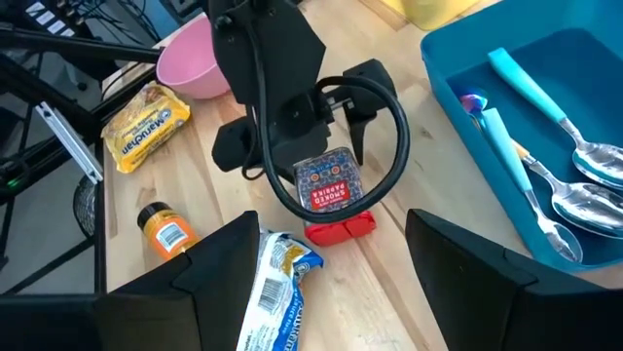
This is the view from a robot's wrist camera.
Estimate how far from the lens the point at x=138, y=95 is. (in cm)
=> 52.5 cm.
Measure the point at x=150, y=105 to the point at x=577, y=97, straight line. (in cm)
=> 55.6 cm.
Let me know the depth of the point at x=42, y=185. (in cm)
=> 223.8 cm.
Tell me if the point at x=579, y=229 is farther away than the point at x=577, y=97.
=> No.
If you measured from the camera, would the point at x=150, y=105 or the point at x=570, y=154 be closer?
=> The point at x=570, y=154.
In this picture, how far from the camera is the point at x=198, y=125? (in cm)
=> 50.7 cm.
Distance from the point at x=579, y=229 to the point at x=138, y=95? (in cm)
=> 59.6 cm.
